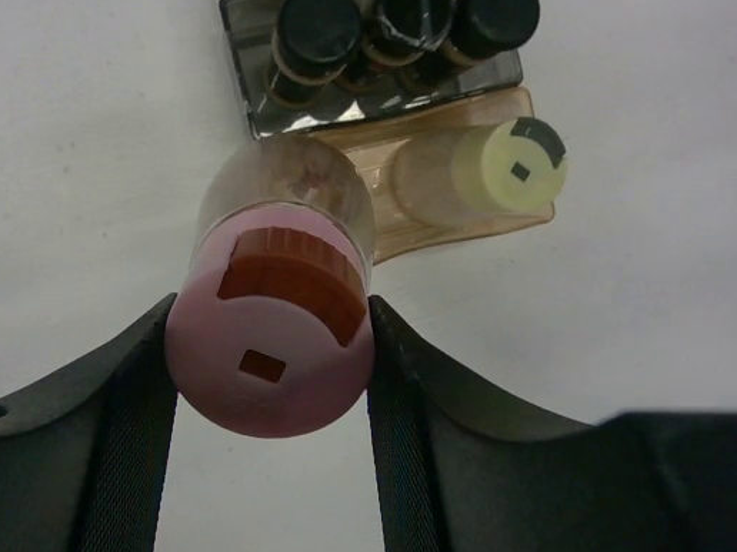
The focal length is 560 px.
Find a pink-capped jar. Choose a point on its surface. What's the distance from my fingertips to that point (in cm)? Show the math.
Where the fingertips would meet: pixel (269, 331), depth: about 14.8 cm
Pink-capped jar: pixel (267, 335), depth: about 11.9 cm
Ahead = object depth - fingertip depth = 11.9 - 14.8 = -2.9 cm
Right of the fingertips: about 0.1 cm
Down from the fingertips: about -0.4 cm
Straight-line distance = sqrt(ahead^2 + right^2 + down^2) = sqrt((-2.9)^2 + 0.1^2 + (-0.4)^2) = 2.9 cm
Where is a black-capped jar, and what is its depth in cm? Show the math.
Location: (317, 32)
Opposite edges: (273, 35), (351, 58)
Apparent size = sqrt((351 - 273)^2 + (58 - 35)^2) = 81 px
Physical size: about 3.8 cm
Depth = focal length * physical size / apparent size = 560 * 3.8 / 81 = 26.3 cm
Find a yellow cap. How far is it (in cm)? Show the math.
Location: (509, 164)
Opposite edges: (453, 165), (566, 165)
Apparent size = 566 - 453 = 113 px
Physical size: about 5.4 cm
Depth = focal length * physical size / apparent size = 560 * 5.4 / 113 = 26.8 cm
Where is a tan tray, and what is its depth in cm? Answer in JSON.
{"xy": [372, 143], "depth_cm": 36.6}
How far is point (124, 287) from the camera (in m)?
0.349
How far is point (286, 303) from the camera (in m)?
0.117
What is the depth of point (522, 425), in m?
0.065
